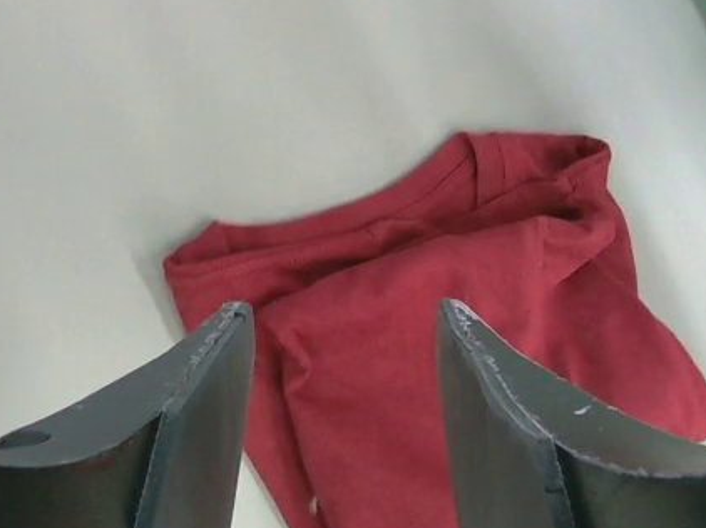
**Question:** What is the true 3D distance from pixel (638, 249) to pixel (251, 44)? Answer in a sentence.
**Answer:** I get 11.3 inches.

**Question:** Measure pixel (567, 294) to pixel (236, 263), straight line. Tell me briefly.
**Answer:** Estimated: 7.6 inches.

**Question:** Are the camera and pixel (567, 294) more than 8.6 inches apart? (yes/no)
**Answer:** Yes.

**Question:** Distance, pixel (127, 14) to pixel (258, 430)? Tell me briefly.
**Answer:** About 8.5 inches, straight-line.

